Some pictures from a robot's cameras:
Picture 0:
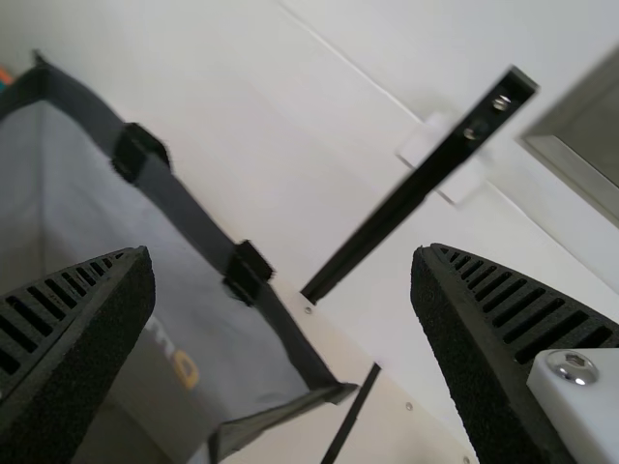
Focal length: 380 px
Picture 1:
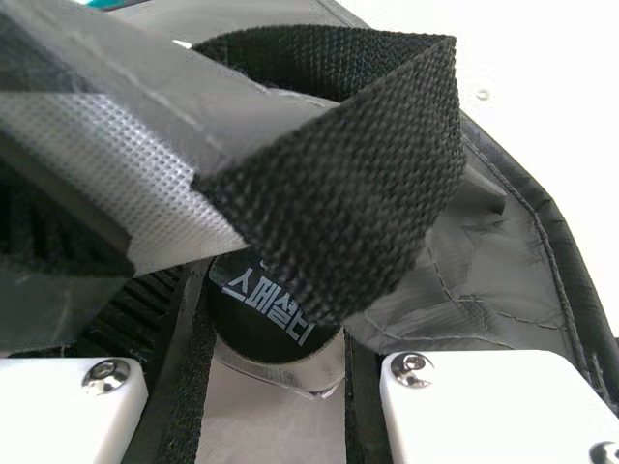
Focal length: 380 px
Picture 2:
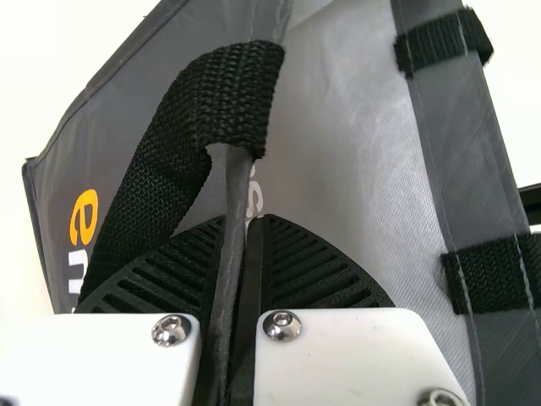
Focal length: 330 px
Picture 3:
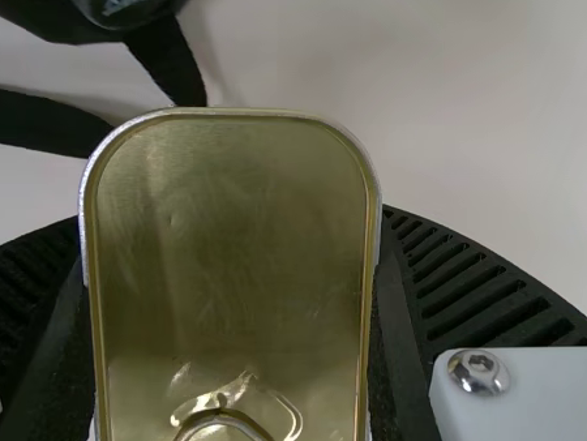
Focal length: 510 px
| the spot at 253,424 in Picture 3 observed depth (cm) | 10.2 |
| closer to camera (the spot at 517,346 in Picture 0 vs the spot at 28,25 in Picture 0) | spot at 517,346 in Picture 0 |
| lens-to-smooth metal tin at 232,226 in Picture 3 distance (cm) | 9.6 |
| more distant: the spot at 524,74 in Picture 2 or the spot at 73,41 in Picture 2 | spot at 73,41 in Picture 2 |
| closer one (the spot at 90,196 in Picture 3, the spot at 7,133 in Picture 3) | spot at 90,196 in Picture 3 |
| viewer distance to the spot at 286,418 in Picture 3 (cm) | 10.3 |
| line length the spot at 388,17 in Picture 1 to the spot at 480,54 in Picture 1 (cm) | 13.1 |
